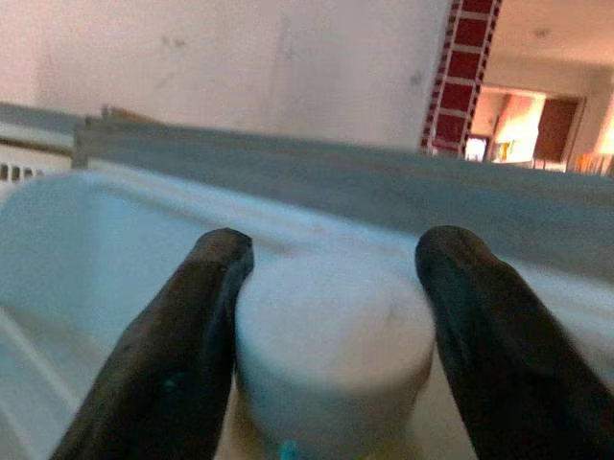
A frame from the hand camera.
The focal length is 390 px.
1. Can you tell how far pixel column 160, row 195 is from the camera? Answer in a sentence.
The z-distance from the camera to pixel column 160, row 195 is 9.1 in.
2. Which object, pixel column 276, row 287 or pixel column 321, row 68, has more distance to the camera? Answer in a sentence.
Between pixel column 276, row 287 and pixel column 321, row 68, the object deeper in the scene is pixel column 321, row 68.
3. Does pixel column 313, row 256 fall at a range of less than 7 in from the camera? Reply YES or NO.
YES
4. Can you estimate how far pixel column 321, row 68 is from pixel column 145, row 319? Answer in a sentence.
Measured in 3D, the distance from pixel column 145, row 319 to pixel column 321, row 68 is 35.5 in.
5. Camera-to-pixel column 101, row 227 range? Answer in a sentence.
From the viewpoint of this photo, pixel column 101, row 227 is 10.2 in away.
6. What's the depth of pixel column 357, row 100 in this frame? Answer in a sentence.
In camera coordinates, pixel column 357, row 100 has a depth of 34.6 in.
7. If you measured straight from pixel column 357, row 100 to pixel column 160, row 195 with a ruler, what would you get? Answer in a sentence.
Going straight from pixel column 357, row 100 to pixel column 160, row 195 covers 28.7 in.
8. Distance from pixel column 101, row 227 to pixel column 313, row 256? Answer in a sentence.
The actual distance between pixel column 313, row 256 and pixel column 101, row 227 is close to 8.7 in.
